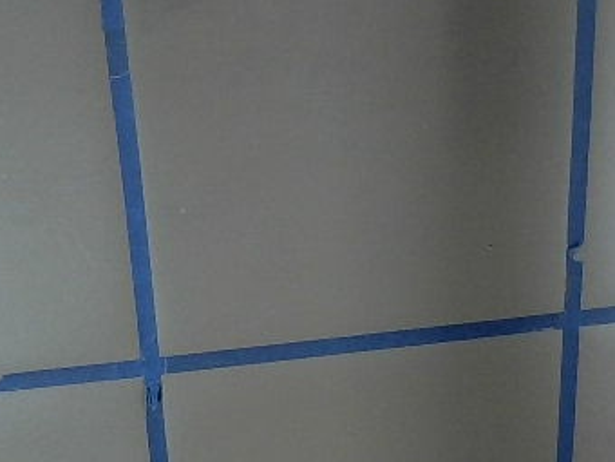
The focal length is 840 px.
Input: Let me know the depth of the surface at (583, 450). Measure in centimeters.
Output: 51.2 centimeters
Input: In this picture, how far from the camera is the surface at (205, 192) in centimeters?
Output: 43.2 centimeters
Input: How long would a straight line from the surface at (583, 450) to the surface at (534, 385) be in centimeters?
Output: 5.7 centimeters
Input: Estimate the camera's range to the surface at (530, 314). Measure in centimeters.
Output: 48.2 centimeters
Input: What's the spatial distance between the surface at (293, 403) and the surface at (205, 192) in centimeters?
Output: 13.1 centimeters
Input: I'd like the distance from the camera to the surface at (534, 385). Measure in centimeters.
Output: 49.5 centimeters
